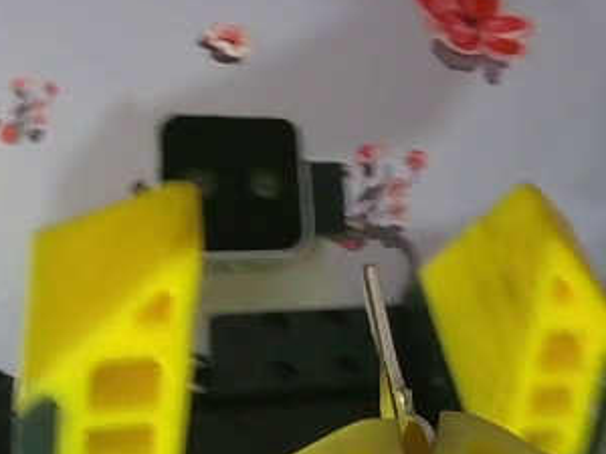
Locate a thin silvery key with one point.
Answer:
(380,333)

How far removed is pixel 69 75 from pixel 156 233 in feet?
2.195

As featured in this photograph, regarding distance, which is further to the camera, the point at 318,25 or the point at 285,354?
the point at 318,25

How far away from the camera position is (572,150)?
728mm

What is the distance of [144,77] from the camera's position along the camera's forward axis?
74.5 cm

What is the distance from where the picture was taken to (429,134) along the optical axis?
0.735 m

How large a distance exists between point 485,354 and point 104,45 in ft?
2.133

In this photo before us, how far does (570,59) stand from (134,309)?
681 mm

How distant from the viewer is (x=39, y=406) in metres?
0.127

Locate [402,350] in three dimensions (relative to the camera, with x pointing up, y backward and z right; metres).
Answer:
(-0.033, -0.214, 0.027)

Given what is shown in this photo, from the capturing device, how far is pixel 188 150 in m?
0.225

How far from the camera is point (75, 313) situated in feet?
0.415

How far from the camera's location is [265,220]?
223 millimetres

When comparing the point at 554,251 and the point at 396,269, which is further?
the point at 396,269

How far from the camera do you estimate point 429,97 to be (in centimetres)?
73.2

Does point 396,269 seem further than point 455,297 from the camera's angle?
Yes

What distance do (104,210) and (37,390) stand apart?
2.9 cm

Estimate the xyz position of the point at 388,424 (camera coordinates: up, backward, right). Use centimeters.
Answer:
(-2.2, -9.1, 1.0)
